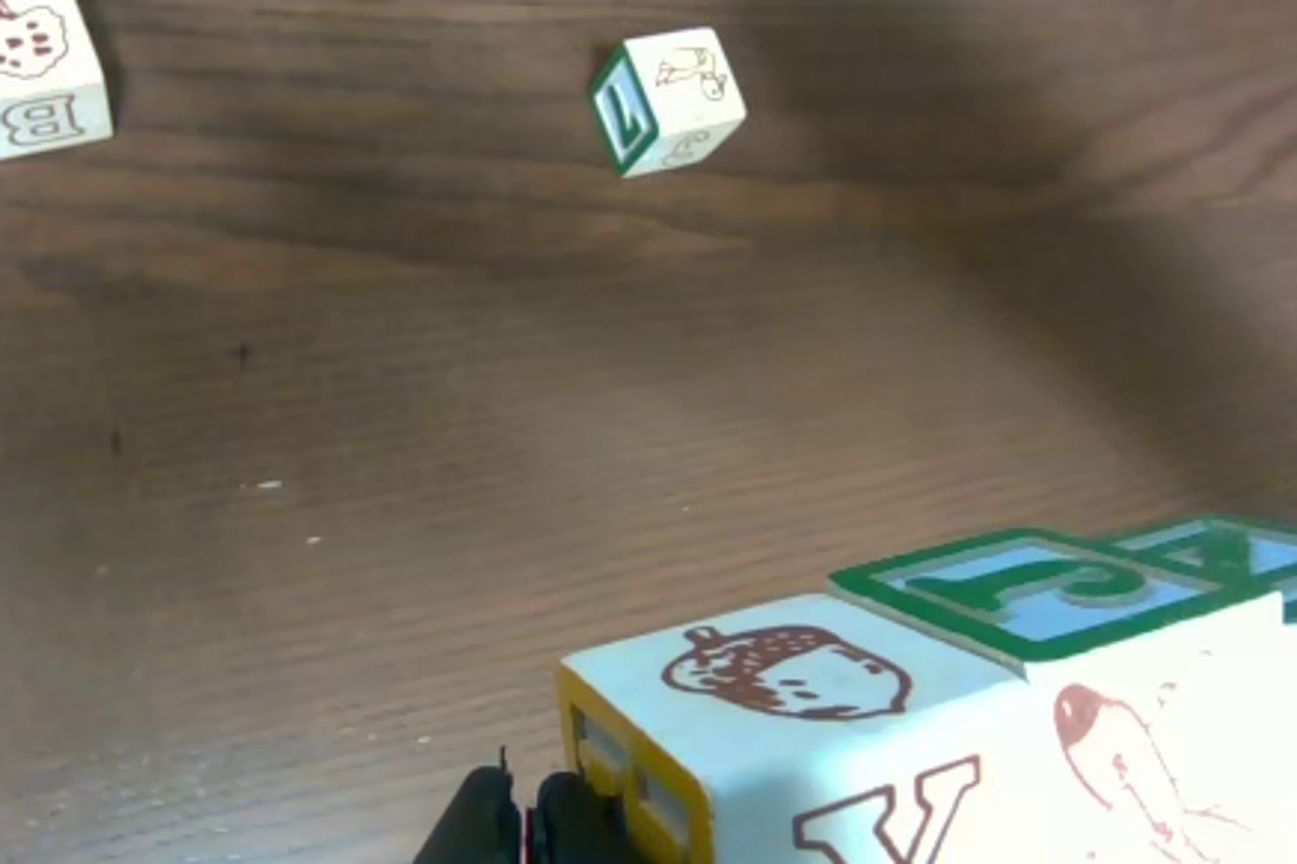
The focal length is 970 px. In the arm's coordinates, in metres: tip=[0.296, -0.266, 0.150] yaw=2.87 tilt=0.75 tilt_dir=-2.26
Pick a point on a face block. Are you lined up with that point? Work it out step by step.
Face block: pixel (793, 734)
Going straight down, the gripper lands at: (302, 745)
Error right in the image ≈ 0.016 m
Error up in the image ≈ 0.010 m
Image right, in the arm's axes = (cos(yaw), sin(yaw)) = (cos(2.87), sin(2.87)) = (-0.963, 0.268)
Image up, in the arm's axes = (-sin(yaw), cos(yaw)) = (-0.268, -0.963)
Move = error right · image right + error up · image up = 0.016 · (-0.963, 0.268) + 0.010 · (-0.268, -0.963) = (-0.018, -0.005) m
New position = tip + move = (0.296, -0.266) + (-0.018, -0.005) = (0.278, -0.271) m
Length of the move = √((-0.018)² + (-0.005)²) = 0.019 m
Lined up (within 0.02 m)? 0.019 < 0.02, so yes
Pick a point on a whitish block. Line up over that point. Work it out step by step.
Whitish block: pixel (7, 19)
Going straight down, the gripper lands at: (302, 745)
Error right in the image ≈ -0.079 m
Error up in the image ≈ 0.160 m
Image right, in the arm's axes = (cos(yaw), sin(yaw)) = (cos(2.87), sin(2.87)) = (-0.963, 0.268)
Image up, in the arm's axes = (-sin(yaw), cos(yaw)) = (-0.268, -0.963)
Move = error right · image right + error up · image up = -0.079 · (-0.963, 0.268) + 0.160 · (-0.268, -0.963) = (0.033, -0.175) m
New position = tip + move = (0.296, -0.266) + (0.033, -0.175) = (0.329, -0.441) m
Length of the move = √(0.033² + (-0.175)²) = 0.178 m
Already lined up (within 0.02 m)? 0.178 ≥ 0.02, so no
